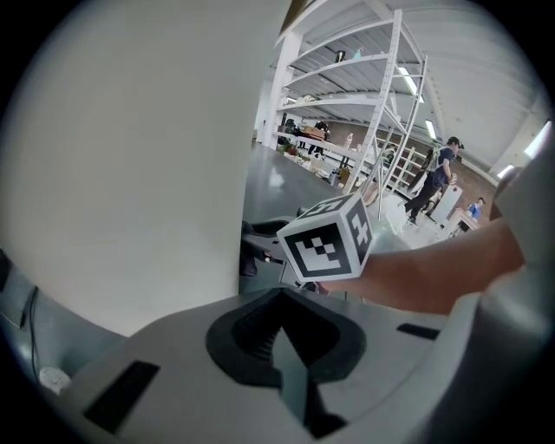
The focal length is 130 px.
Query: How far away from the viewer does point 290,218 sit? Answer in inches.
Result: About 9.2 inches.
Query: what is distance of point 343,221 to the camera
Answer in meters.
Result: Point 343,221 sits about 0.093 meters away.
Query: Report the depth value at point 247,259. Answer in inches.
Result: Depth: 8.5 inches.
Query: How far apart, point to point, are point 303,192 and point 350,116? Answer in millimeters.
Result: It's about 1283 millimeters.
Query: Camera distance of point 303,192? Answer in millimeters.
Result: Close to 787 millimeters.
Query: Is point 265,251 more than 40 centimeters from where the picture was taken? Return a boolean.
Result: False
